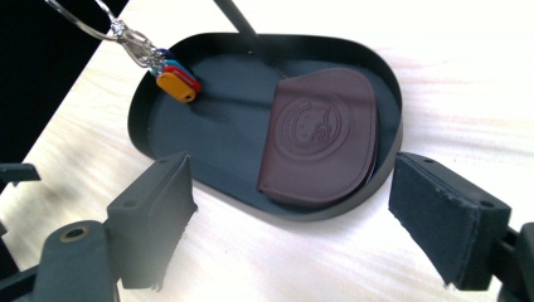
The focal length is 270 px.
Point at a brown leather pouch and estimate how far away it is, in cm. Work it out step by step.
Location: (319, 151)
Endpoints: (268, 126), (376, 147)
Span in pixels = √((376 - 268)² + (147 - 126)²) = 110 px
Actual span ≈ 8.4 cm
Distance from the camera = focal length · actual span / span in pixels = 270 · 8.4 / 110 = 20.6 cm
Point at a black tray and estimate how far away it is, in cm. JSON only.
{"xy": [214, 127], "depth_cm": 28.7}
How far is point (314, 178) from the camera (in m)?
0.189
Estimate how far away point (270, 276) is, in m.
0.205
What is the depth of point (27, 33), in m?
0.486
